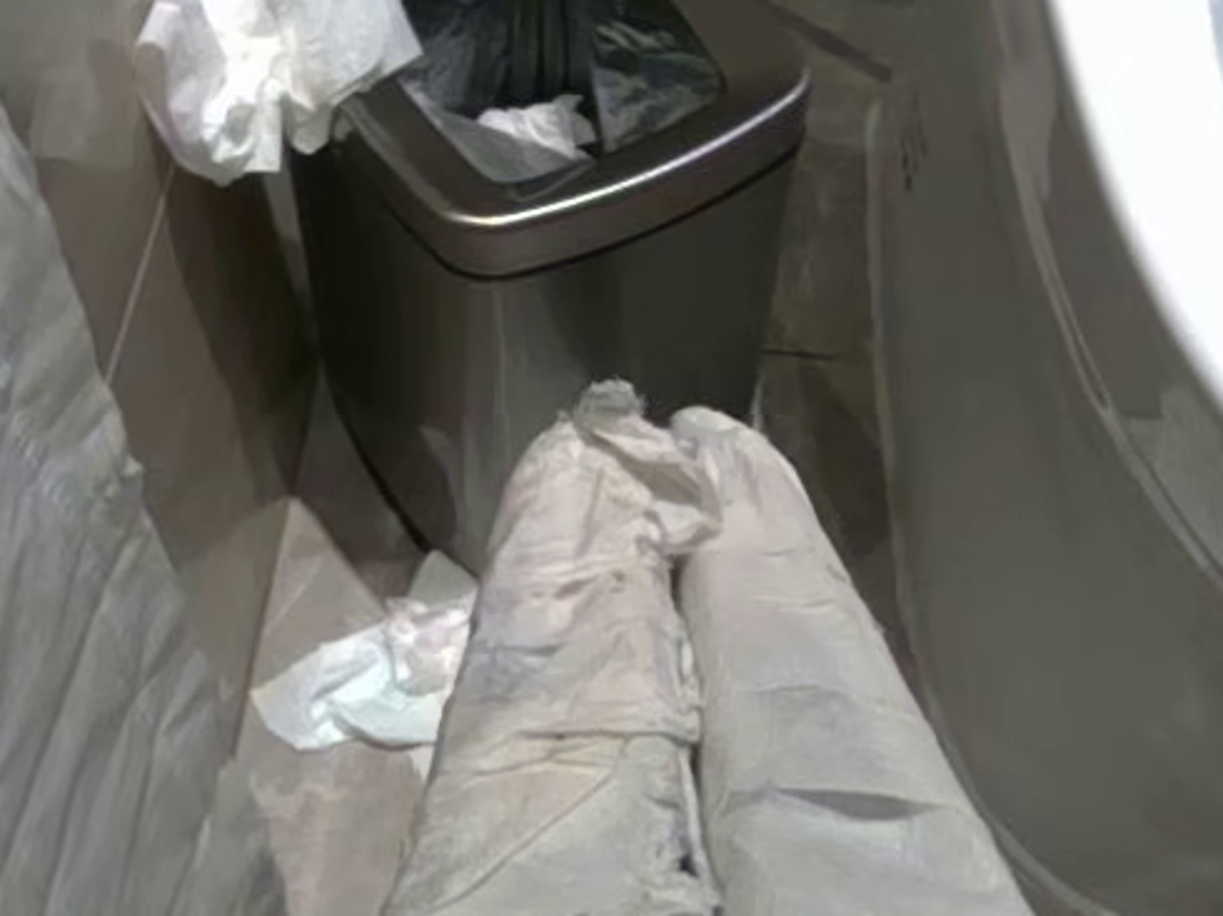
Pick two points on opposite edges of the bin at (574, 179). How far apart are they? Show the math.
Physical span: about 22.7 cm
Edges: (301, 227), (800, 141)
Apparent span = sqrt((800 - 301)^2 + (227 - 141)^2) = 506 px
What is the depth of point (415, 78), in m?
0.776
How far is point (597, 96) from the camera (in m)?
0.782
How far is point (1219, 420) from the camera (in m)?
0.426
